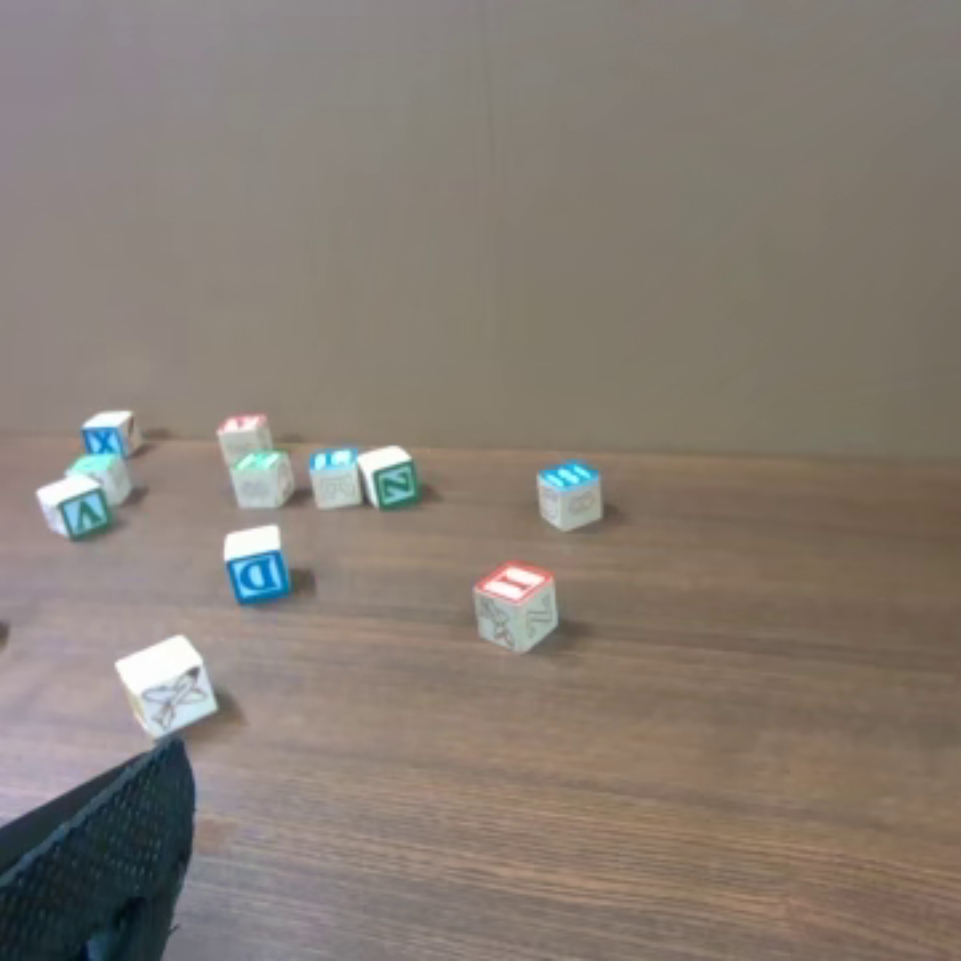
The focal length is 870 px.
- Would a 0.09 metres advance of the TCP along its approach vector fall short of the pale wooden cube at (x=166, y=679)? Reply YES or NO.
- YES.
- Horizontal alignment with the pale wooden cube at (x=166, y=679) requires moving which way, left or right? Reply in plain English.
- Going by the photo, left.
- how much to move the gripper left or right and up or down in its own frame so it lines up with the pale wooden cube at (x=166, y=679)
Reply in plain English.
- Move the gripper 0.195 metres left and 0.165 metres down.
